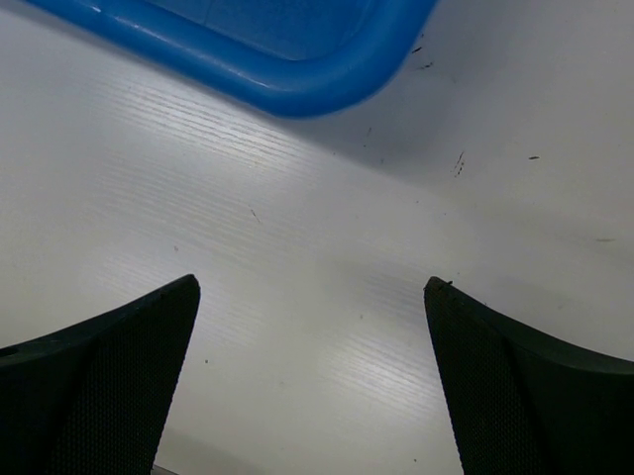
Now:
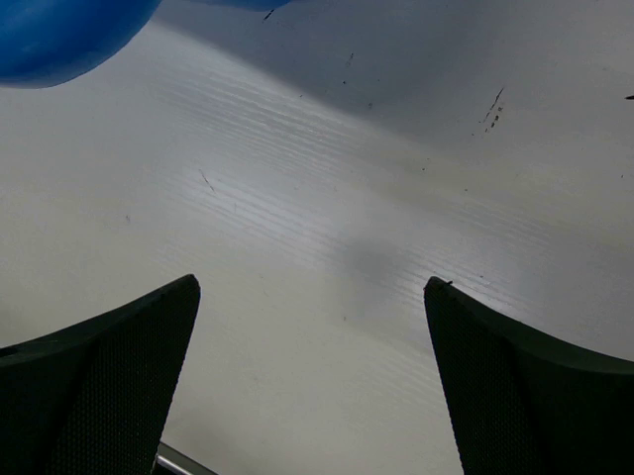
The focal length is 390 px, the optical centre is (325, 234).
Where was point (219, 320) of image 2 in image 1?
[250, 332]
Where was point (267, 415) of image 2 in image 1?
[288, 419]
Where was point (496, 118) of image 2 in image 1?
[460, 169]
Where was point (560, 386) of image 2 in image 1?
on the gripper
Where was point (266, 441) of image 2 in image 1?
[284, 448]
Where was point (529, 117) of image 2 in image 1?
[479, 169]
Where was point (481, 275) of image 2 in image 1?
[457, 274]
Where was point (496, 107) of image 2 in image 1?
[460, 162]
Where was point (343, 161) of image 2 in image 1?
[362, 198]
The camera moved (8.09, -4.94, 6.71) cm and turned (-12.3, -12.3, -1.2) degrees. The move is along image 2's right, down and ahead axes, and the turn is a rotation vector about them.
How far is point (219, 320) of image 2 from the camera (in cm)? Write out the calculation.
Same point in image 1: (250, 332)
Lens distortion: small
With the camera's turn undone = (250, 332) rotated by (12.3, 12.3, 1.2) degrees = (335, 244)
Parallax in x = 335 − 219 = 116 px
Pixels from centre = 335 − 325 = 10 px
Depth = (focal length × move right − pixels from centre × move ahead) ÷ parallax = (390 × 8.09 − 10 × 6.71) ÷ 116 = (3155.1 − 67.1) ÷ 116 = 3088 ÷ 116 = 26.6 cm
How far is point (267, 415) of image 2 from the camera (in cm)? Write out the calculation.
Same point in image 1: (288, 419)
Lens distortion: small
With the camera's turn undone = (288, 419) rotated by (12.3, 12.3, 1.2) degrees = (369, 325)
Parallax in x = 369 − 267 = 102 px
Pixels from centre = 369 − 325 = 44 px
Depth = (focal length × move right − pixels from centre × move ahead) ÷ parallax = (390 × 8.09 − 44 × 6.71) ÷ 102 = (3155.1 − 295.24) ÷ 102 = 2859.86 ÷ 102 = 28.0 cm
